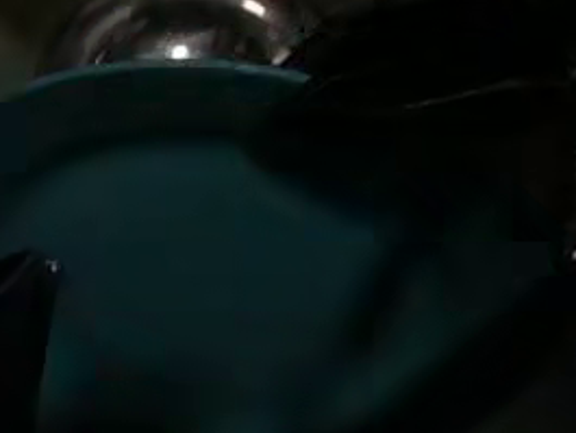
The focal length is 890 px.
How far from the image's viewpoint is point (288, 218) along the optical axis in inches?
8.31

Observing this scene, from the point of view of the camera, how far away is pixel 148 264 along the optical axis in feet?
0.72

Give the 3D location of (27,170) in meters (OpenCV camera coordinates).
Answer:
(-0.063, -0.011, 0.212)

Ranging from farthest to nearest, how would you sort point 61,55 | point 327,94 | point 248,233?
point 61,55 > point 248,233 > point 327,94

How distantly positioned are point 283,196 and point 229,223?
1.5cm

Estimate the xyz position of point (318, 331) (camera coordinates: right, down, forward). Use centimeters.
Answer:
(0.8, 2.9, 22.8)

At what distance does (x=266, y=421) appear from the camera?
0.792ft

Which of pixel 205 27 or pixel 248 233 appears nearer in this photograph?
pixel 248 233

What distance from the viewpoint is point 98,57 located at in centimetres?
45.0

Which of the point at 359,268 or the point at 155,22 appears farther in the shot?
the point at 155,22

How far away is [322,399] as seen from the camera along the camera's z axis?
23.8cm

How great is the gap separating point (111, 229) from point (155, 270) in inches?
0.59

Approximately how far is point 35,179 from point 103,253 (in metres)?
0.03

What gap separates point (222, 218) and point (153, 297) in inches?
1.16

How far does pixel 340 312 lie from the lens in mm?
225

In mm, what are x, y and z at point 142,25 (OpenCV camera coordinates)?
(-77, -102, 460)

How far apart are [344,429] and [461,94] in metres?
0.12

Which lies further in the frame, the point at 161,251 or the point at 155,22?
the point at 155,22

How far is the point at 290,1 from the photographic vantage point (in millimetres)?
466

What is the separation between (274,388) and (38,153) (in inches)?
3.40

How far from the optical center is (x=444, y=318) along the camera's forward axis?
222mm

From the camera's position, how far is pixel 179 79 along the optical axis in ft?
0.61

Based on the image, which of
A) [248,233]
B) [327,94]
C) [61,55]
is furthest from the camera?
[61,55]
